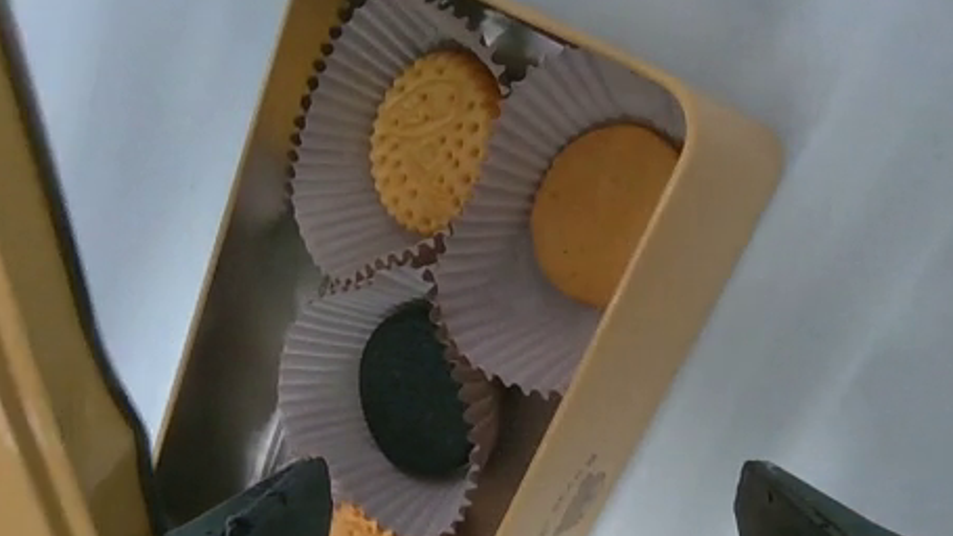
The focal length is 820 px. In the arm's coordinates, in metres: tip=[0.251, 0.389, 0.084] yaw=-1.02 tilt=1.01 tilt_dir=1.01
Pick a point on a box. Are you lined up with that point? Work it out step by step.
Box: at (560, 461)
Spot straight below the gripper: (684, 446)
Offset right in the image ≈ -0.008 m
Offset up in the image ≈ 0.000 m
Image right, in the arm's axes = (cos(yaw), sin(yaw)) = (cos(-1.02), sin(-1.02)) = (0.523, -0.852)
Image up, in the arm's axes = (-sin(yaw), cos(yaw)) = (0.852, 0.523)
Move = offset right × image right + offset up × image up = -0.008 × (0.523, -0.852) + 0.000 × (0.852, 0.523) = (-0.004, 0.007) m
Goal = tip + move = (0.251, 0.389) + (-0.004, 0.007) = (0.247, 0.396) m
Distance to move = √((-0.004)² + 0.007²) = 0.008 m
Lined up (within 0.02 m)? 0.008 < 0.02, so yes
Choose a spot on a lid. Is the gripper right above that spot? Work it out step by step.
Lid: at (1, 430)
Spot straight below the gripper: (684, 446)
Offset right in the image ≈ -0.004 m
Offset up in the image ≈ 0.014 m
Image right, in the arm's axes = (cos(yaw), sin(yaw)) = (cos(-1.02), sin(-1.02)) = (0.523, -0.852)
Image up, in the arm's axes = (-sin(yaw), cos(yaw)) = (0.852, 0.523)
Move = offset right × image right + offset up × image up = -0.004 × (0.523, -0.852) + 0.014 × (0.852, 0.523) = (0.010, 0.011) m
Goal = tip + move = (0.251, 0.389) + (0.010, 0.011) = (0.261, 0.400) m
Distance to move = √(0.010² + 0.011²) = 0.015 m
Lined up (within 0.02 m)? 0.015 < 0.02, so yes
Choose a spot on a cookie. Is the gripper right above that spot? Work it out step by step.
Cookie: at (597, 195)
Spot straight below the gripper: (684, 446)
Offset right in the image ≈ -0.014 m
Offset up in the image ≈ 0.060 m
Image right, in the arm's axes = (cos(yaw), sin(yaw)) = (cos(-1.02), sin(-1.02)) = (0.523, -0.852)
Image up, in the arm's axes = (-sin(yaw), cos(yaw)) = (0.852, 0.523)
Move = offset right × image right + offset up × image up = -0.014 × (0.523, -0.852) + 0.060 × (0.852, 0.523) = (0.044, 0.043) m
Goal = tip + move = (0.251, 0.389) + (0.044, 0.043) = (0.295, 0.432) m
Distance to move = √(0.044² + 0.043²) = 0.062 m
Lined up (within 0.02 m)? 0.062 ≥ 0.02, so no
